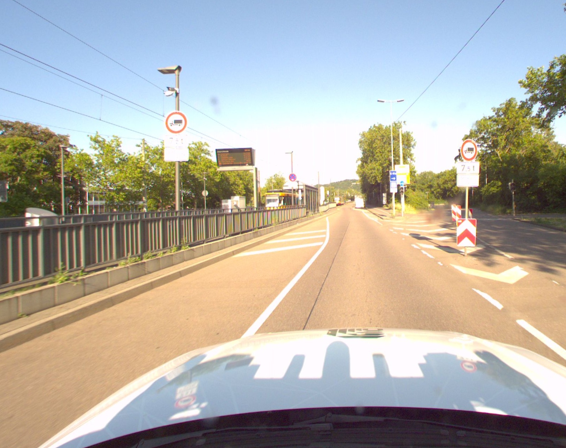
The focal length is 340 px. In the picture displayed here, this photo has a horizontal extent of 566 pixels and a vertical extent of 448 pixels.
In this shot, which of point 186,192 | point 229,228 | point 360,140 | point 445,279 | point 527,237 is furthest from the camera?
point 360,140

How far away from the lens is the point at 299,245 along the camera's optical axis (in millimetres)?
13728

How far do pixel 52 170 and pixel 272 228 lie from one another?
36458 mm

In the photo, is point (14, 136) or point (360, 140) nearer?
point (14, 136)

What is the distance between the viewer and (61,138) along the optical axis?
46226mm

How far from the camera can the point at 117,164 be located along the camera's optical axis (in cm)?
4626

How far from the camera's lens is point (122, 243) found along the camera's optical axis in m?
7.15

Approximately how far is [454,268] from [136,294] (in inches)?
261

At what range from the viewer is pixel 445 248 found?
11.0 metres

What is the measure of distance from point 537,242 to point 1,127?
54.0 metres

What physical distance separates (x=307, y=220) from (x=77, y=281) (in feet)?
71.4

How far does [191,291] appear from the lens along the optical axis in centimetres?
694

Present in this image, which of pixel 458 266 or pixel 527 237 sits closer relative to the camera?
pixel 458 266

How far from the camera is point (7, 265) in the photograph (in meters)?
5.18

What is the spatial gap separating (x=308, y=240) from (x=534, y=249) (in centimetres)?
871

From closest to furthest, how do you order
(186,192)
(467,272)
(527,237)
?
1. (467,272)
2. (527,237)
3. (186,192)

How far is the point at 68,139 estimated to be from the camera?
47138 millimetres

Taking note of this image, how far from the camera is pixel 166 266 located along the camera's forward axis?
8313 mm

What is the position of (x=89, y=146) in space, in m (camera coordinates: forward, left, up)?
(46.87, 22.86, 9.53)

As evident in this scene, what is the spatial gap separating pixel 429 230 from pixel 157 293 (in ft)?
50.4

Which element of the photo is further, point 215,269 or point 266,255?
point 266,255

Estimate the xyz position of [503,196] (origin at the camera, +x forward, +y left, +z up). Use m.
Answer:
(37.22, -26.79, 3.17)

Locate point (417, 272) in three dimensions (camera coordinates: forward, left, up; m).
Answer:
(7.42, -3.06, -1.08)
